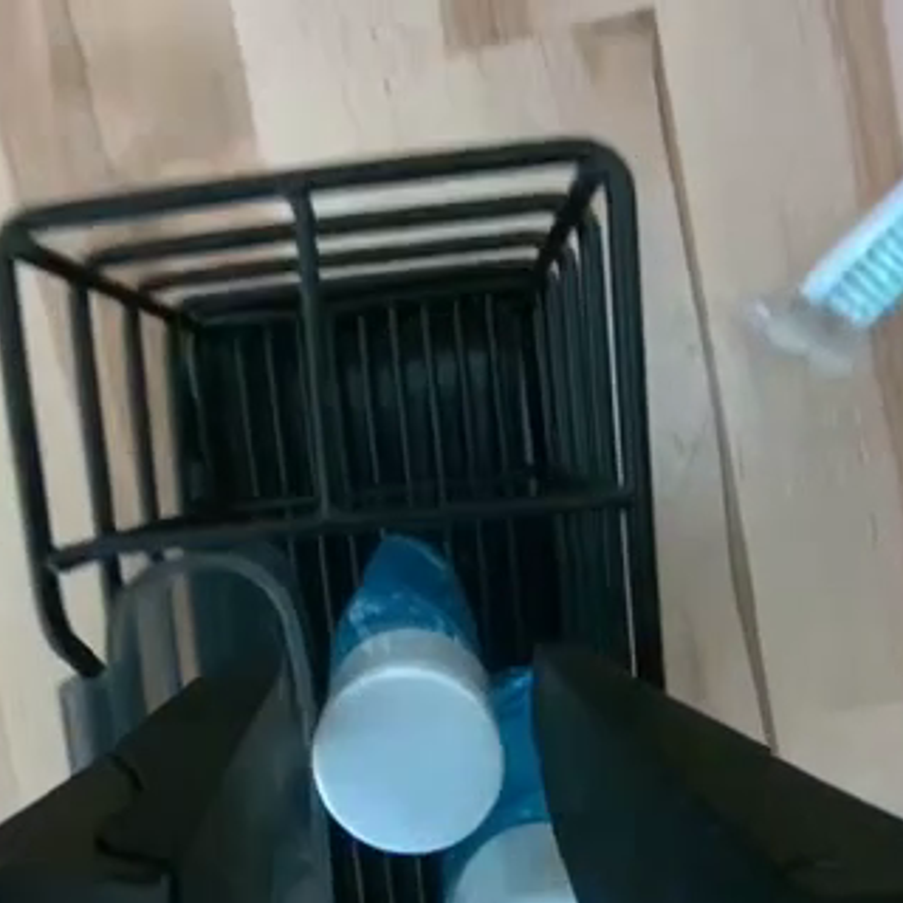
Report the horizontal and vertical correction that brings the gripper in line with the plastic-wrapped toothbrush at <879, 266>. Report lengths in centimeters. 11.0cm right and 3.9cm up to line up with the plastic-wrapped toothbrush at <879, 266>.
